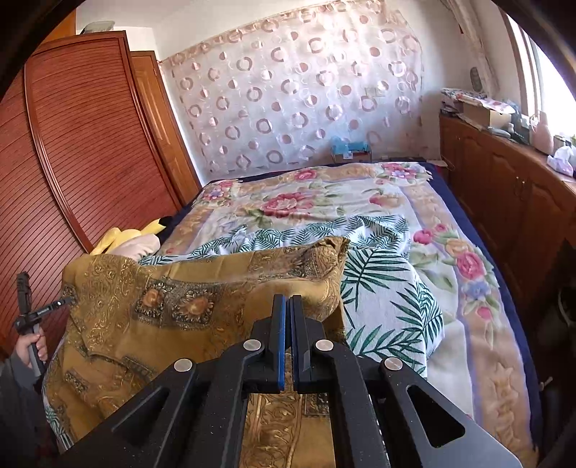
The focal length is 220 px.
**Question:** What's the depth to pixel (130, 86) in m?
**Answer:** 0.85

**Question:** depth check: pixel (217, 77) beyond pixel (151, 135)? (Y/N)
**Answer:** Y.

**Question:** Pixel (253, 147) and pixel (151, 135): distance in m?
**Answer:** 1.12

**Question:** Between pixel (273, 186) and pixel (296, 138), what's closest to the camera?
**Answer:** pixel (273, 186)

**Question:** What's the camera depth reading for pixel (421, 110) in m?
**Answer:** 1.42

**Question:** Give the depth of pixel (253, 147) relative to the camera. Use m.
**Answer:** 2.03

